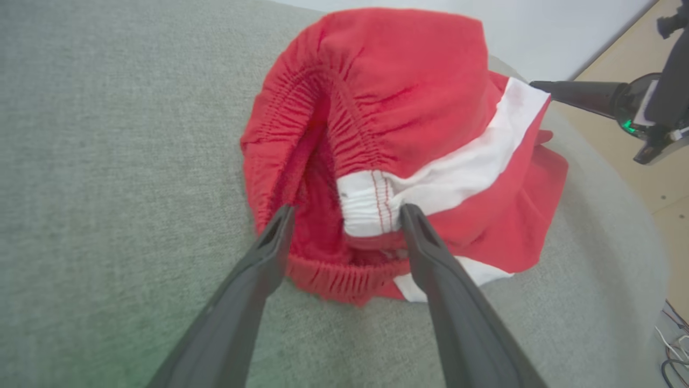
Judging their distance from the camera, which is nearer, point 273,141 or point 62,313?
point 62,313

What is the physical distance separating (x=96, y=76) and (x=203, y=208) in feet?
0.316

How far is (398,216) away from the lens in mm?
109

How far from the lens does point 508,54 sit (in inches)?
30.02

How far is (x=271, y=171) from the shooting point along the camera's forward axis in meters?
0.118

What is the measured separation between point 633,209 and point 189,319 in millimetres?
531

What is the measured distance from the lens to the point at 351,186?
0.349 ft

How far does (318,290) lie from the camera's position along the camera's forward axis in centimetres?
11.4

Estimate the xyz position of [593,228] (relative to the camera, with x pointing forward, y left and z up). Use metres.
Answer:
(0.264, -0.261, -0.023)

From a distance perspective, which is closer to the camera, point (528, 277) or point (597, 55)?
point (528, 277)

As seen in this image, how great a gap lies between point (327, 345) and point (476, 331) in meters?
0.069

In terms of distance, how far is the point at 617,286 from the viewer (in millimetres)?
235

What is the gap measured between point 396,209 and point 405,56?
0.063 m

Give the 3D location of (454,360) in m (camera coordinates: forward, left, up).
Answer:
(0.062, -0.026, -0.037)

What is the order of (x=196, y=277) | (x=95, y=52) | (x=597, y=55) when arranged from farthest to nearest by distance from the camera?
(x=597, y=55), (x=95, y=52), (x=196, y=277)

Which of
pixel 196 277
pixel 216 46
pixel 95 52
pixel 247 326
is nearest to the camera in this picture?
pixel 247 326

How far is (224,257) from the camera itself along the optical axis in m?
0.109

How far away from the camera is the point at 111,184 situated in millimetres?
105

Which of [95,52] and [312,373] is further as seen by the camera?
[95,52]

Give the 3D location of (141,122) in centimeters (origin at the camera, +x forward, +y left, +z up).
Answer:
(12.5, 10.0, 4.1)

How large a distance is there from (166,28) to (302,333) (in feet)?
0.702

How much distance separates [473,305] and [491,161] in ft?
0.331

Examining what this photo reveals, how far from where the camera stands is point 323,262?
0.120 metres
